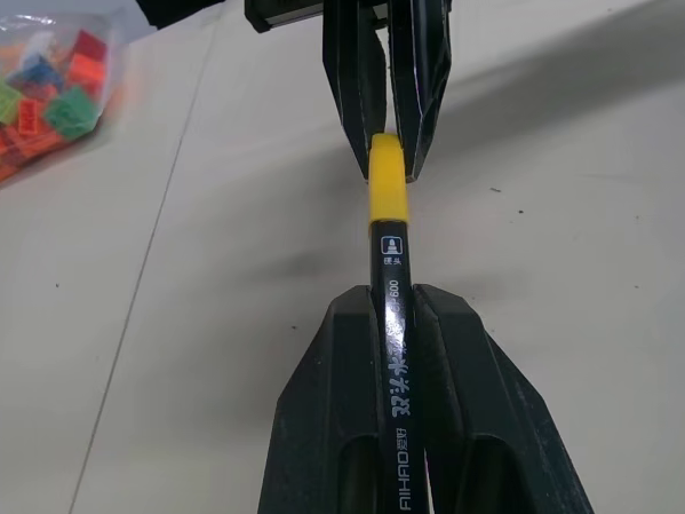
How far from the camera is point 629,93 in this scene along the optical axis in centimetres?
22.5

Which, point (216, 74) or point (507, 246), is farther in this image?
point (216, 74)

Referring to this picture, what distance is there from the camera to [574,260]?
17.9 cm

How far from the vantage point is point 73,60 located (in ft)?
1.57

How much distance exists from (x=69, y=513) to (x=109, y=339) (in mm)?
89

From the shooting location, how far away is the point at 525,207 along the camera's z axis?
0.20 metres

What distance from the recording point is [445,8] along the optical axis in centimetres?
13.1

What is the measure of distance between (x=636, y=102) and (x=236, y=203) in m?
0.23

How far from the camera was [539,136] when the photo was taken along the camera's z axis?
22.8 cm

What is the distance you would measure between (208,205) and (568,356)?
231mm

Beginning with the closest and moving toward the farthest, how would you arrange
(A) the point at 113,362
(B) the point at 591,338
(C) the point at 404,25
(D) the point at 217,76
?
(C) the point at 404,25 < (B) the point at 591,338 < (A) the point at 113,362 < (D) the point at 217,76

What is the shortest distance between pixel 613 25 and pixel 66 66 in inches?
19.26

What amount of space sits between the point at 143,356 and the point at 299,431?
0.20 m

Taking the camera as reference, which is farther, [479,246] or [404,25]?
[479,246]

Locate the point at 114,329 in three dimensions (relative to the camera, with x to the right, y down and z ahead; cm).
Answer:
(-12.9, 4.1, 25.7)

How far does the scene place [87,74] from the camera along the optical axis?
1.525 ft

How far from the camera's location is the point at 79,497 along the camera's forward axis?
196mm

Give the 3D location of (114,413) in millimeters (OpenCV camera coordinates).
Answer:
(-110, 76, 219)

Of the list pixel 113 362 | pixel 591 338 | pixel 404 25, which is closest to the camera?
pixel 404 25

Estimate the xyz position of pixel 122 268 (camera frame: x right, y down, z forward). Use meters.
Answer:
(-0.141, 0.007, 0.291)

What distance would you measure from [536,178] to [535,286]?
0.06 meters

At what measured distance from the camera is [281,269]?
235 mm

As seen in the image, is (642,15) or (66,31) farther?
(66,31)
